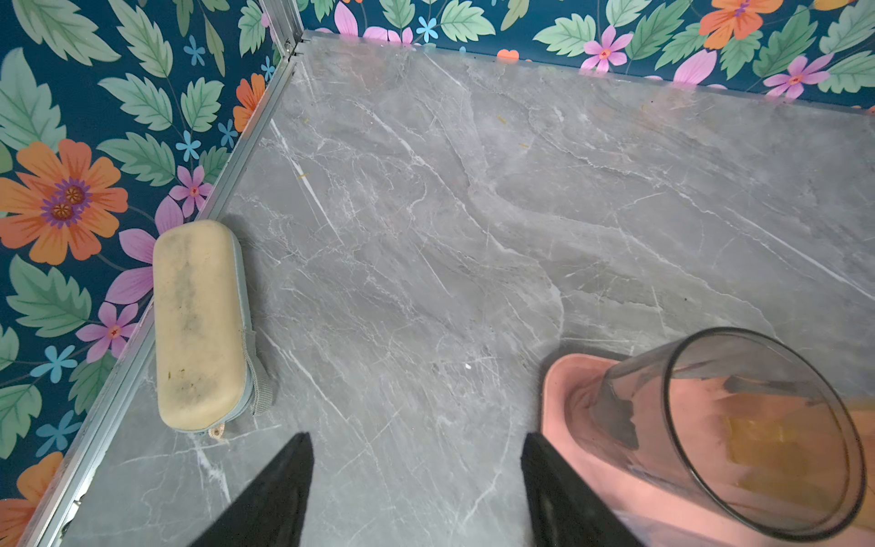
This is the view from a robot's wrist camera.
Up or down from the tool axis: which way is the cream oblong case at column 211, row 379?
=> down
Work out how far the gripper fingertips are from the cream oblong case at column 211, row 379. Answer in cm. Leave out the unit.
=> 22.4
